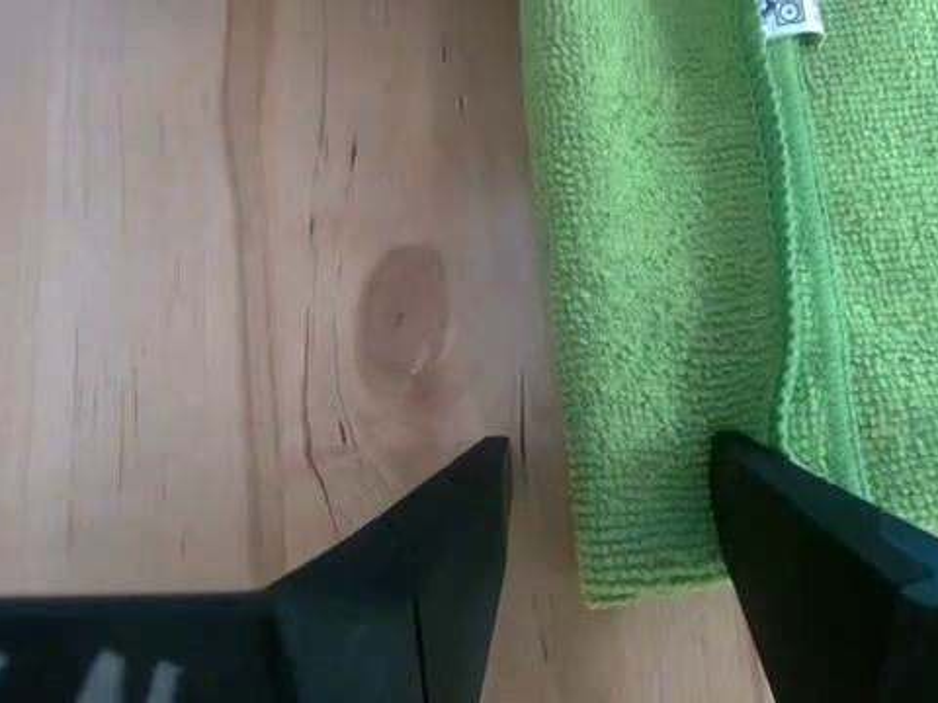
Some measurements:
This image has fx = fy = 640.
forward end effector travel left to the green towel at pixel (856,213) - 1 cm.
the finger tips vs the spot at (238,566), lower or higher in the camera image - Higher.
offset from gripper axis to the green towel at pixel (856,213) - 4 cm right and 4 cm up.
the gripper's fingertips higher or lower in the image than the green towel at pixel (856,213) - Lower.
